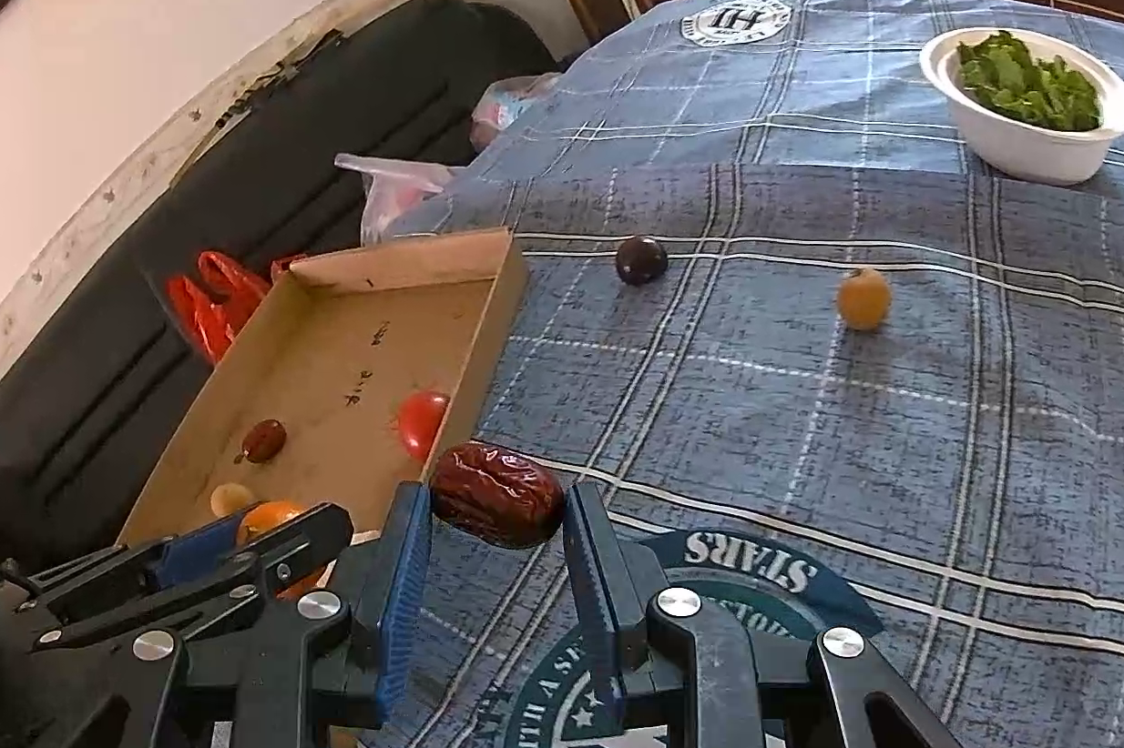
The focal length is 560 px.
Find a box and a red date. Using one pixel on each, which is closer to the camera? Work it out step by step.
Box: at (479, 366), depth ≈ 28.5 cm
Red date: at (497, 495), depth ≈ 11.8 cm
Comparison: 11.8 < 28.5
Closer: red date
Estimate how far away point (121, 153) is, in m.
1.097
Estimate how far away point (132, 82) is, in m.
1.046
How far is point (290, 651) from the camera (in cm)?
6.6
